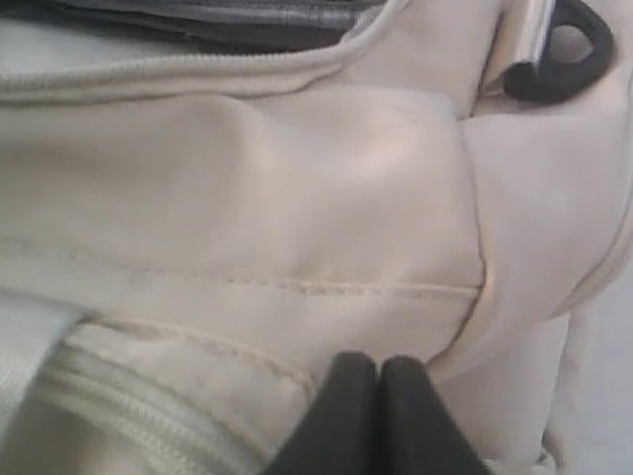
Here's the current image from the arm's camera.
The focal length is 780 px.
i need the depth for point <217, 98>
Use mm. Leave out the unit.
168

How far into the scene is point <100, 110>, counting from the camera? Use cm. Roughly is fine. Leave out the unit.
17

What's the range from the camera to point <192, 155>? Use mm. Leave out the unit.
168

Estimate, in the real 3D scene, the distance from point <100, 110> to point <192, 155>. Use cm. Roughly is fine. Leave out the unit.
2

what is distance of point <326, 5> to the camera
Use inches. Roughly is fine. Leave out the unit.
13

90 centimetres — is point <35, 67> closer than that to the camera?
yes

